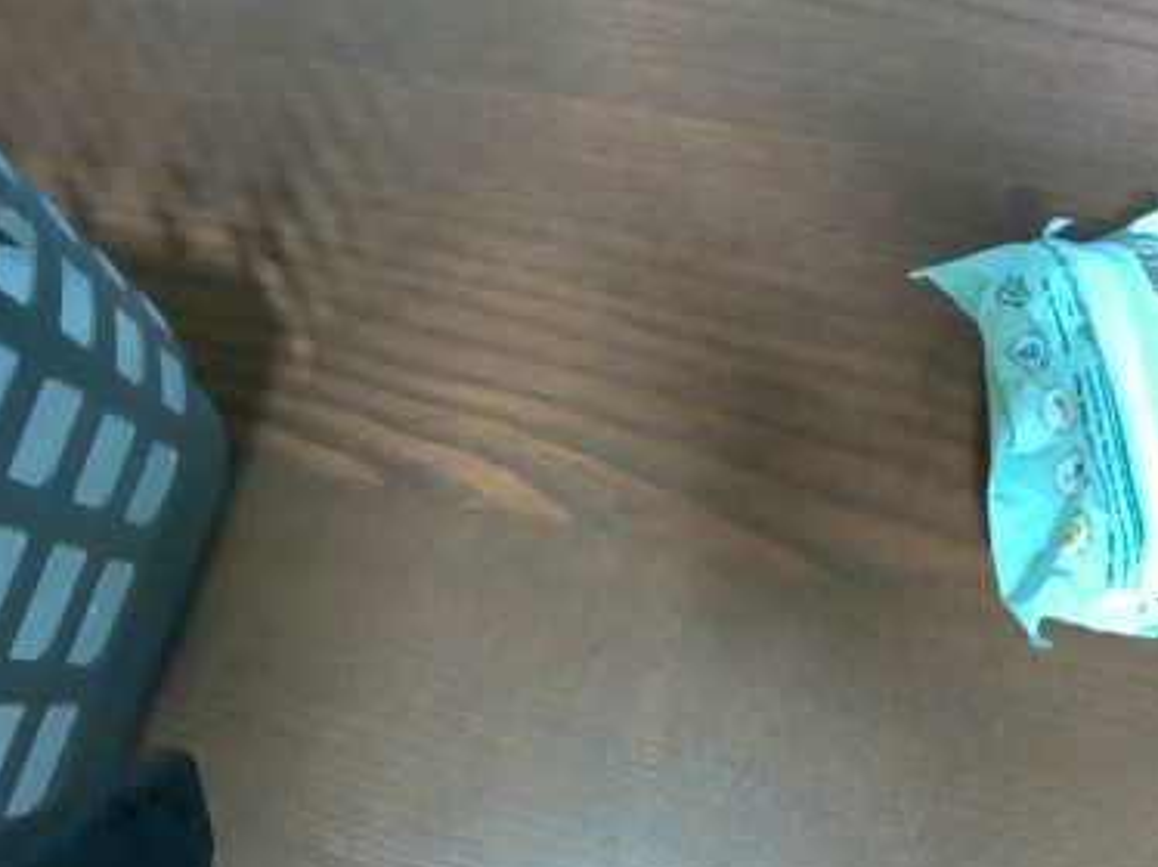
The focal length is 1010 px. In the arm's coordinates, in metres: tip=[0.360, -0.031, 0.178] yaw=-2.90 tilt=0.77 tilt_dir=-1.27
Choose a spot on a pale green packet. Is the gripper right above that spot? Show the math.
Pale green packet: pixel (1131, 549)
Where the gripper would land: (726, 790)
Gap right in the image ≈ 0.101 m
Gap up in the image ≈ 0.058 m
Image right, in the arm's axes = (cos(yaw), sin(yaw)) = (cos(-2.90), sin(-2.90)) = (-0.971, -0.239)
Image up, in the arm's axes = (-sin(yaw), cos(yaw)) = (0.239, -0.971)
Move = gap right × image right + gap up × image up = 0.101 × (-0.971, -0.239) + 0.058 × (0.239, -0.971) = (-0.084, -0.080) m
New position = tip + move = (0.360, -0.031) + (-0.084, -0.080) = (0.276, -0.111) m
Length of the move = √((-0.084)² + (-0.080)²) = 0.116 m
Lined up (within 0.02 m)? 0.116 ≥ 0.02, so no
